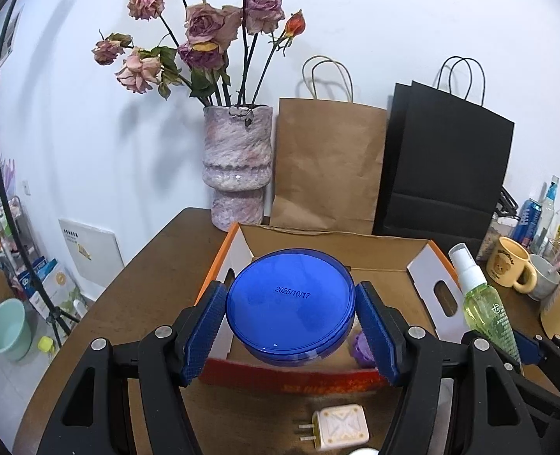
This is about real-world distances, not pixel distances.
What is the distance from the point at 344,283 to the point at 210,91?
1.194 feet

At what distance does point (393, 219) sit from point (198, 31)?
1.380 ft

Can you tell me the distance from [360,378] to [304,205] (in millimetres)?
338

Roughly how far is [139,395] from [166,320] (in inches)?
4.34

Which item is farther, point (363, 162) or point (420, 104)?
point (363, 162)

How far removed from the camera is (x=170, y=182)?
1.804 ft

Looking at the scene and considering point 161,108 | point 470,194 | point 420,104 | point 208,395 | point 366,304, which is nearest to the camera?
point 366,304

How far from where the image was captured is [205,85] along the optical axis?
331 millimetres

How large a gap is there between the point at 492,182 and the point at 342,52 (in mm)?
385

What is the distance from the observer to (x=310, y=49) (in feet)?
1.202

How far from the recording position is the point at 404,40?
1.037ft

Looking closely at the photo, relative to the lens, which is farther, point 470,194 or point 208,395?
point 470,194

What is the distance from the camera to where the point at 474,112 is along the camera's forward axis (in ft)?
0.911

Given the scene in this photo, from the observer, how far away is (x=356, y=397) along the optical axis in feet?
0.630

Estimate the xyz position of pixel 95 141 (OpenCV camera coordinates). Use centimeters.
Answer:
(-55.1, -24.9, 52.2)

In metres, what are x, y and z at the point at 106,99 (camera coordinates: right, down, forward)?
(-0.483, -0.344, 0.459)

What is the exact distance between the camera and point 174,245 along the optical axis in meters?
0.410

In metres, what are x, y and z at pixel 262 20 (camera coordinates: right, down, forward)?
(-0.026, -0.257, 0.217)

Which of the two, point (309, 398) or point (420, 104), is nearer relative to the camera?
point (309, 398)

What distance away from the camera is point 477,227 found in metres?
0.363

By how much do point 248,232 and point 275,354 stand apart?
0.918 ft

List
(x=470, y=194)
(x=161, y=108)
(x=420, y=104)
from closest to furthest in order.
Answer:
(x=420, y=104) < (x=470, y=194) < (x=161, y=108)

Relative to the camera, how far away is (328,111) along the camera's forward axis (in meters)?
0.380
